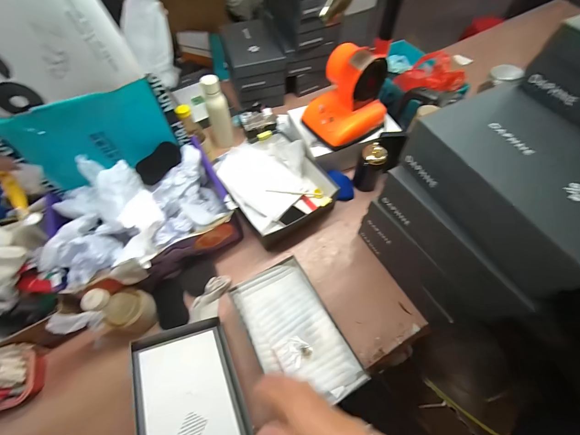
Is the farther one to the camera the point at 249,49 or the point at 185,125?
the point at 249,49

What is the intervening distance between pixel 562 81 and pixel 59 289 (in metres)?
0.986

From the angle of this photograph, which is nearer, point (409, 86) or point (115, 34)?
point (115, 34)

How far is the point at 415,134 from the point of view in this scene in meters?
0.445

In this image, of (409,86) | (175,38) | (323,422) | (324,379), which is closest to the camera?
(323,422)

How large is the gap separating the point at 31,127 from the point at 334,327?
29.80 inches

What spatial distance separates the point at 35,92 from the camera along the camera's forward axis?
495mm

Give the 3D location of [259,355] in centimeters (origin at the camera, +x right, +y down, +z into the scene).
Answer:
(-6.2, 27.6, 50.9)

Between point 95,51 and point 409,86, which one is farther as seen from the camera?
point 409,86

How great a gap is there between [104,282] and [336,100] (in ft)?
2.345

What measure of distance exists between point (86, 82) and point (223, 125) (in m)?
0.399

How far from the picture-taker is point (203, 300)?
636 millimetres

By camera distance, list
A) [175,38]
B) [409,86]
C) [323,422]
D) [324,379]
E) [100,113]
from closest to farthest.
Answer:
1. [323,422]
2. [324,379]
3. [100,113]
4. [409,86]
5. [175,38]

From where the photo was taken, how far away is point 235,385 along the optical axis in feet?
1.778

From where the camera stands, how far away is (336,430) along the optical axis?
335 millimetres

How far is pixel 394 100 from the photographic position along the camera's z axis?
0.892 metres

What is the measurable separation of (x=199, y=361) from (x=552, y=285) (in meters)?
0.617

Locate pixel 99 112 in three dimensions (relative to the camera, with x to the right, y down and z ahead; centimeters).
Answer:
(-43.3, -23.9, 57.9)

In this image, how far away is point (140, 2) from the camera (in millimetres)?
745

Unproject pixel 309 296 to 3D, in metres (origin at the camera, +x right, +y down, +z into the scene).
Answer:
(0.045, 0.177, 0.572)

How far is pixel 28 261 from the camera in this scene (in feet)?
2.059

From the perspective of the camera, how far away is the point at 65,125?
56.2 cm

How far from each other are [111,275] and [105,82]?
0.409 metres
